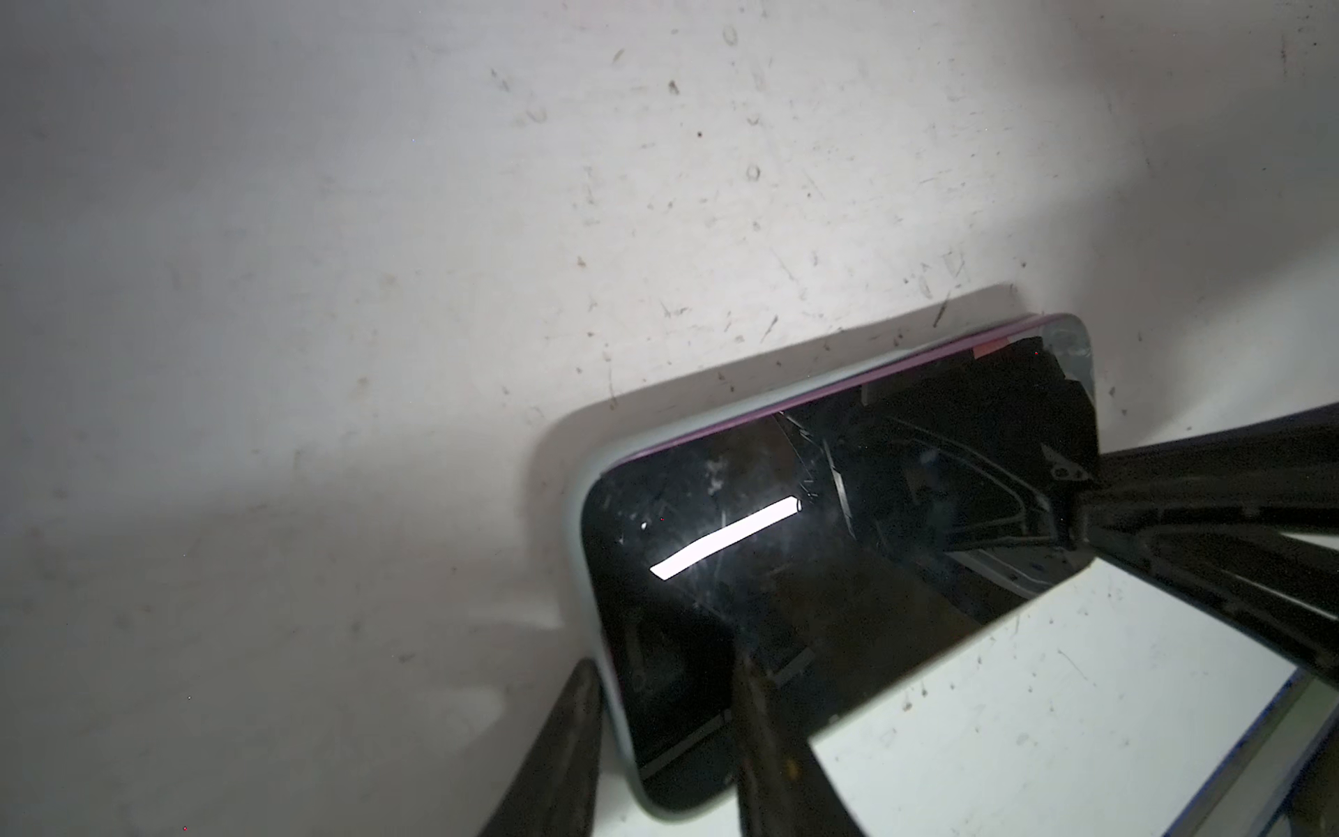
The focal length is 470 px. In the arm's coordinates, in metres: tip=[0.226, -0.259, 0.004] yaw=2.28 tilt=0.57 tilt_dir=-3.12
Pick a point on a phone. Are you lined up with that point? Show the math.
Phone: pixel (761, 579)
Going straight down, the gripper lands at: (662, 680)
Gap right in the image ≈ 0.021 m
Gap up in the image ≈ 0.017 m
Image right, in the arm's axes = (cos(yaw), sin(yaw)) = (cos(2.28), sin(2.28)) = (-0.651, 0.759)
Image up, in the arm's axes = (-sin(yaw), cos(yaw)) = (-0.759, -0.651)
Move = gap right × image right + gap up × image up = 0.021 × (-0.651, 0.759) + 0.017 × (-0.759, -0.651) = (-0.027, 0.005) m
New position = tip + move = (0.226, -0.259) + (-0.027, 0.005) = (0.199, -0.254) m
Length of the move = √((-0.027)² + 0.005²) = 0.027 m
Lined up (within 0.02 m)? 0.027 ≥ 0.02, so no
